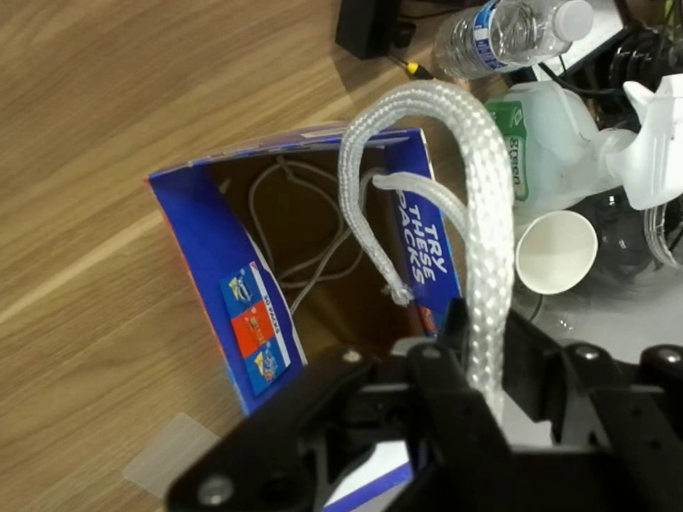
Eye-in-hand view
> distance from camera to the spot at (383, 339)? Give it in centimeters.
60.6
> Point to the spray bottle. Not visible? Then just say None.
(551, 120)
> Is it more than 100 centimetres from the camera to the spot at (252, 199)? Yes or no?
no
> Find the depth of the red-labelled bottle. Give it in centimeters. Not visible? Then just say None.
None
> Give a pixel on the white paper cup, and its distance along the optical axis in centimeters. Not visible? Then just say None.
(556, 253), 53.9 centimetres
